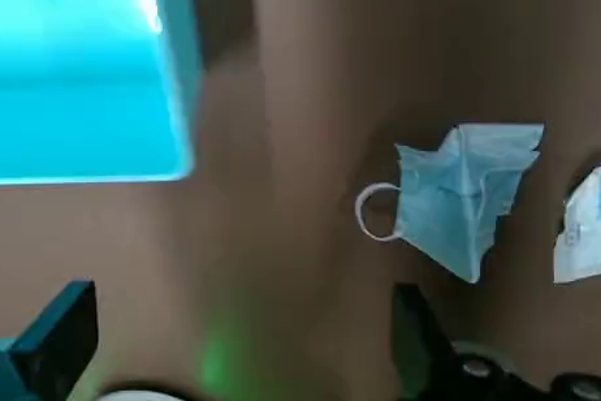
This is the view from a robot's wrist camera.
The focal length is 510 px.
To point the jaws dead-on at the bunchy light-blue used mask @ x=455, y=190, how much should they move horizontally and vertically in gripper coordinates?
Right by 137 mm, then down by 22 mm.
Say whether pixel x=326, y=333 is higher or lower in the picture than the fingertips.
Lower.
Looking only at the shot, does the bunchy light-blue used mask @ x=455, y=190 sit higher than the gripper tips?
Yes.
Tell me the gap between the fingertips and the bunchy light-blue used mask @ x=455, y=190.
253 mm.
